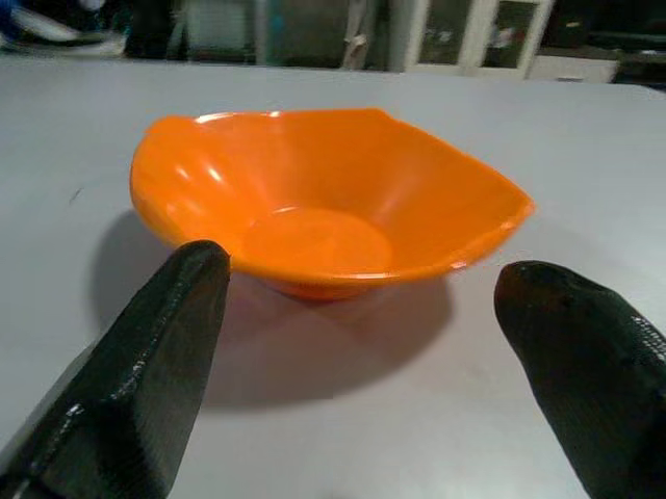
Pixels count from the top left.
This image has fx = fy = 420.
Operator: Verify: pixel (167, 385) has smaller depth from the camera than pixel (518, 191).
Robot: Yes.
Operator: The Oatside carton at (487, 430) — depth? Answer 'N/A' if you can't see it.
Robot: N/A
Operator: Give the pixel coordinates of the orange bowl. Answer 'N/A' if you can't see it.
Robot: (330, 203)
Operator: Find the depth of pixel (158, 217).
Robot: 17.1cm.
